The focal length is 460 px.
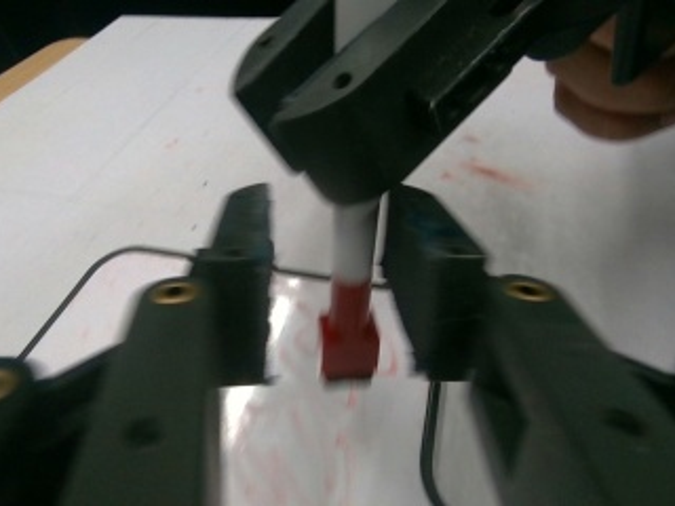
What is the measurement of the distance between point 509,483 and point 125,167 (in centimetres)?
27.1

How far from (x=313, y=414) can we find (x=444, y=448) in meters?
0.043

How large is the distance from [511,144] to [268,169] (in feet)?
0.452

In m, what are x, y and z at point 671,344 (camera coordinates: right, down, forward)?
(0.118, 0.033, 0.171)

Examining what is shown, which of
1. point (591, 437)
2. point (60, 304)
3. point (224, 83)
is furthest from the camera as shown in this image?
point (224, 83)

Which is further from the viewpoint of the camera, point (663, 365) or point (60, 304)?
point (60, 304)

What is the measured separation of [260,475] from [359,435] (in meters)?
0.034

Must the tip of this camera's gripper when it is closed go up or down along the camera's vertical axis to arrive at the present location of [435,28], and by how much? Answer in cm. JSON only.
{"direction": "up", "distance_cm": 3.1}

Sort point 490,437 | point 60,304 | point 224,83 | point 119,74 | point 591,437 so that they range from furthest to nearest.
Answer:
1. point 119,74
2. point 224,83
3. point 60,304
4. point 490,437
5. point 591,437

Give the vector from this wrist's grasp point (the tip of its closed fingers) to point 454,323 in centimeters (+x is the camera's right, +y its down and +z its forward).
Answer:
(2.4, 1.7, -2.3)

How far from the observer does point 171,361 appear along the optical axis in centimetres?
6.1

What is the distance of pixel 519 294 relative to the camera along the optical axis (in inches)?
3.16

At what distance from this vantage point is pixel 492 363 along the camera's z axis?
0.255 feet

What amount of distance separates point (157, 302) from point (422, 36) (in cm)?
6.0

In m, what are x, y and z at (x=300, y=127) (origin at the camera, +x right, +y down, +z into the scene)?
(-0.006, -0.020, 0.072)

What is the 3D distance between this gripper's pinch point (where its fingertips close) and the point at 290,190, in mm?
145

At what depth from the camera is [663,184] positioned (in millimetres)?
233

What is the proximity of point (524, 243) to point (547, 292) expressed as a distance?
0.449 feet

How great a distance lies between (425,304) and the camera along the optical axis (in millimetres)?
85

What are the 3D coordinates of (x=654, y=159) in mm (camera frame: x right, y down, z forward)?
(163, -49, 248)

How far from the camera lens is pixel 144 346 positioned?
2.49 inches

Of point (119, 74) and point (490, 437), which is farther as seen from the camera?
point (119, 74)

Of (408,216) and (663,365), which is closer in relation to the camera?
(408,216)

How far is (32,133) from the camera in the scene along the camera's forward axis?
0.312 m

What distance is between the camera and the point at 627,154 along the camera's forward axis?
0.252 m

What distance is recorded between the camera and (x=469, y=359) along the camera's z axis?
0.289 ft

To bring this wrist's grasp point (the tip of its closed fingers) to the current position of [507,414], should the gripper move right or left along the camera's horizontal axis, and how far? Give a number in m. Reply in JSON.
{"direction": "right", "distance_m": 0.030}
